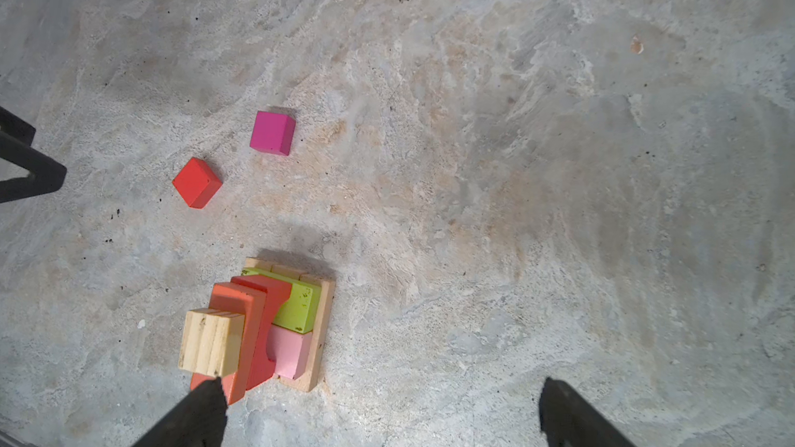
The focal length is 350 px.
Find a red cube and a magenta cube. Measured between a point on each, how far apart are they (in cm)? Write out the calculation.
Red cube: pixel (196, 183), depth ≈ 30.0 cm
Magenta cube: pixel (275, 127), depth ≈ 28.7 cm
Offset in the image plane ≈ 8.3 cm
Depth offset = 30.0 − 28.7 = 1.3 cm
Distance = √(offset in the image plane² + depth offset²) = √(8.3² + 1.3²) = 8.4 cm
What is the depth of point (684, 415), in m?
0.206
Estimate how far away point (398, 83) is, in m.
0.282
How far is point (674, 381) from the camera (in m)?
0.210
